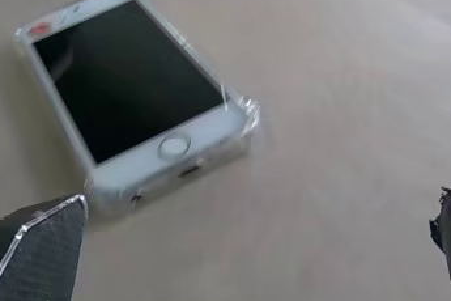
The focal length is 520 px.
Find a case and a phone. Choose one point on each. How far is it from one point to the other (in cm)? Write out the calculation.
Case: pixel (107, 202), depth ≈ 17.0 cm
Phone: pixel (148, 117), depth ≈ 18.6 cm
Gap across the image ≈ 3.1 cm
Depth gap = 18.6 - 17.0 = 1.6 cm
Straight-line distance = √(gap across the image² + depth gap²) = √(3.1² + 1.6²) = 3.5 cm
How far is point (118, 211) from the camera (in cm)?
17.0
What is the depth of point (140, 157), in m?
0.174
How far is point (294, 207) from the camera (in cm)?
16.0
